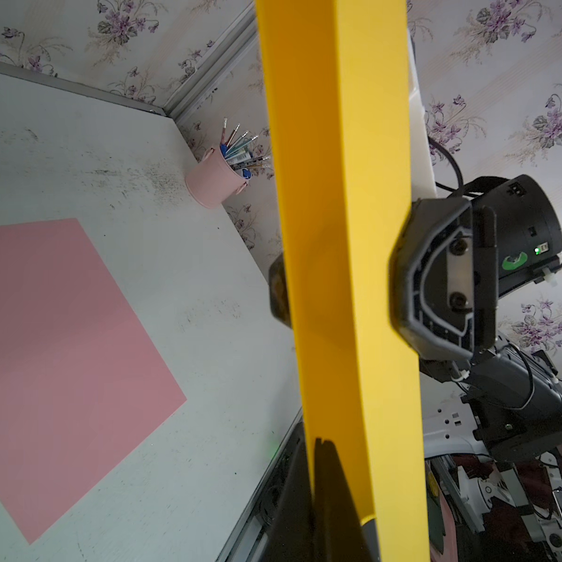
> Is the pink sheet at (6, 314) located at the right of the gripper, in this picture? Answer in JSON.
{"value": false}
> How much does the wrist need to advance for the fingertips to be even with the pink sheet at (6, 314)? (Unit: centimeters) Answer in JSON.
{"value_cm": 22.7}
